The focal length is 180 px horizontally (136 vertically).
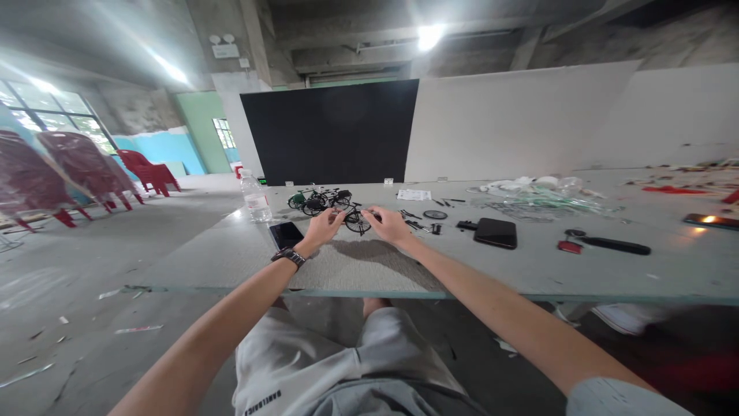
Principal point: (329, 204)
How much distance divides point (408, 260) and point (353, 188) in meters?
0.605

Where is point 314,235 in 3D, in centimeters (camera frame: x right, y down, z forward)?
(-3.3, 9.0, 38.9)

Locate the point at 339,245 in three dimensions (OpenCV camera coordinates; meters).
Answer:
(0.024, 0.132, 0.445)

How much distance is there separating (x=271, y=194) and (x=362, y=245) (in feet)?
2.062

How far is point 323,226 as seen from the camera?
1.319 feet

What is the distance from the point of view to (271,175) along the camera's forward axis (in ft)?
3.412

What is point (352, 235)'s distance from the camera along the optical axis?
1.597 feet

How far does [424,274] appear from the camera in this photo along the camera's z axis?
33.9cm

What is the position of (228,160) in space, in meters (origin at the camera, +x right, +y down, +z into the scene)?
(-3.203, -1.865, 5.699)

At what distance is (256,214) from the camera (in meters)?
0.574

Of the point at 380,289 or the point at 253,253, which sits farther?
the point at 253,253

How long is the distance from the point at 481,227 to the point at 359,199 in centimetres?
41.2

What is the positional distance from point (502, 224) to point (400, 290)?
0.416 m

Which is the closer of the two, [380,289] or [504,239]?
[380,289]

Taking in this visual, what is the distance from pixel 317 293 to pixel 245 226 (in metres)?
0.372

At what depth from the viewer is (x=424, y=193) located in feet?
2.649

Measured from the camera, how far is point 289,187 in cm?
104.6

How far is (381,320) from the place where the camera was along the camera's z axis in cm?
52.1

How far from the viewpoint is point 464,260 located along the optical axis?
375 mm

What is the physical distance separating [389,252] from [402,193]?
50.2 cm
